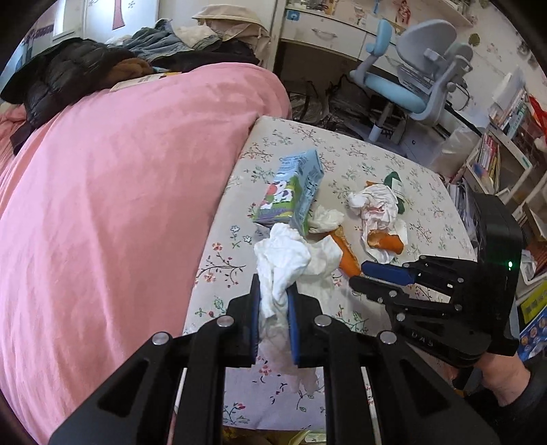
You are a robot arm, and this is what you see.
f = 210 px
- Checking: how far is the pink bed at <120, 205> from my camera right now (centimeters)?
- Its depth is about 16.8 centimeters.
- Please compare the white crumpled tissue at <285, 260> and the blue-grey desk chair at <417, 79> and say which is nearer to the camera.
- Pretty sure it's the white crumpled tissue.
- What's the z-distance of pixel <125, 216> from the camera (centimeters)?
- Roughly 16.7 centimeters from the viewpoint.
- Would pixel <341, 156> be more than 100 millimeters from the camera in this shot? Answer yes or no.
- yes
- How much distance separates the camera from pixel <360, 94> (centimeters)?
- Pixel <360, 94> sits about 122.5 centimeters away.
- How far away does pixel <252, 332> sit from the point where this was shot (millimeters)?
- About 72 millimeters from the camera.
